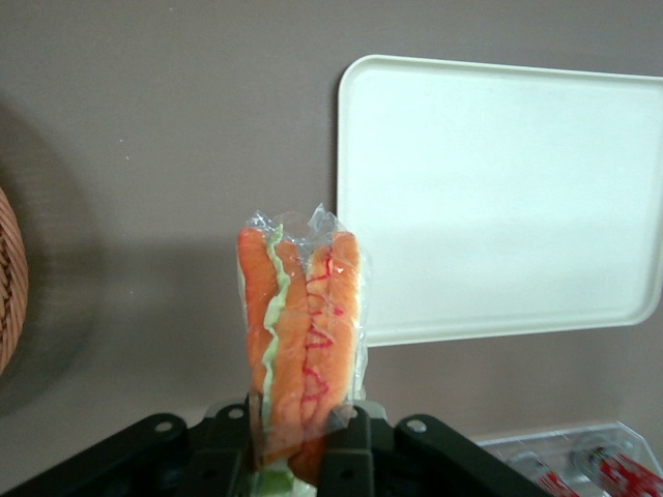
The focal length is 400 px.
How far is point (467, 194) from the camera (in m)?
0.394
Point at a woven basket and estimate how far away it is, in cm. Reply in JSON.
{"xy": [12, 253], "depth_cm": 27.0}
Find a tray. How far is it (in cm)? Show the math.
Location: (500, 186)
Opposite edges: (500, 65), (500, 334)
Size in the image = 334 - 65 = 269 px
Actual size ≈ 27.2 cm
Distance = focal length · actual size / size in the image = 400 · 27.2 / 269 = 40.4 cm
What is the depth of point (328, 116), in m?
0.354
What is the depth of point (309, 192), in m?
0.363
